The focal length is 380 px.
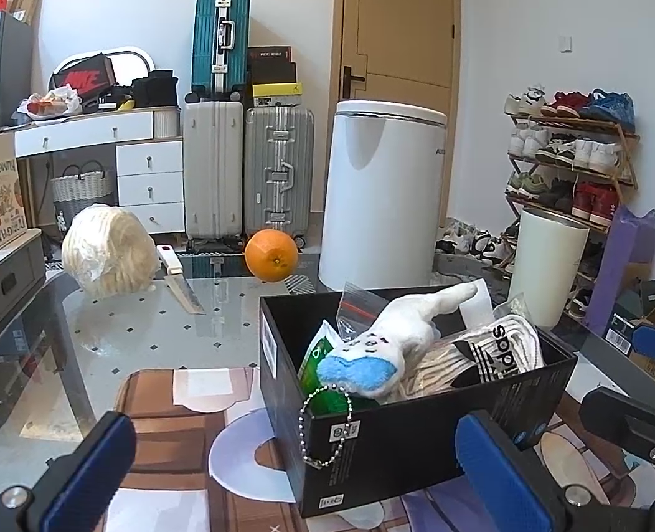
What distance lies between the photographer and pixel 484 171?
229.5 cm

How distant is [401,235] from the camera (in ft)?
1.38

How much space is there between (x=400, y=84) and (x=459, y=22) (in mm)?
722

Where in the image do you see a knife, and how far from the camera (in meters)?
(179, 281), 0.439 meters

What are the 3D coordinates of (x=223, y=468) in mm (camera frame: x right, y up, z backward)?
(-58, -115, -191)

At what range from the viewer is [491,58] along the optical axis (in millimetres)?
2050

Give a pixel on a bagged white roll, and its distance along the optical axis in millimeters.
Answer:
(107, 260), 350 millimeters

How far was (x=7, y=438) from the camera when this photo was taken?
0.560 ft

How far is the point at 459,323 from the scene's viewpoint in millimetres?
246

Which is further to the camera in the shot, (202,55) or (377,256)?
(202,55)

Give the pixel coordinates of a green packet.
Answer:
(311, 372)

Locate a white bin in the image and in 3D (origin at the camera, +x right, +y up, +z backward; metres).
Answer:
[381,200], at (0.058, 0.070, -0.407)

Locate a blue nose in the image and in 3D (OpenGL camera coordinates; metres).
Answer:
[362,374], at (0.014, -0.043, -0.149)

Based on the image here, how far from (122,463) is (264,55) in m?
2.10

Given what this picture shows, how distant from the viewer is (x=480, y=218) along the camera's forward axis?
236.2 cm

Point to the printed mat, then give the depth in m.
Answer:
[175, 487], 0.171 m

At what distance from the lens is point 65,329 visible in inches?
12.21

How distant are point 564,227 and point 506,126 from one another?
2076 millimetres

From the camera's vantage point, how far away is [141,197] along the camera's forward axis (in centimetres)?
175.0

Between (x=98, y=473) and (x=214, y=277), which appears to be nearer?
(x=98, y=473)

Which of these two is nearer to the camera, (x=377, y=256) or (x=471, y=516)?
(x=471, y=516)

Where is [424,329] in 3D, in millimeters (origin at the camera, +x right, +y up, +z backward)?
(48, -31, -183)

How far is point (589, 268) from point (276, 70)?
1766 millimetres
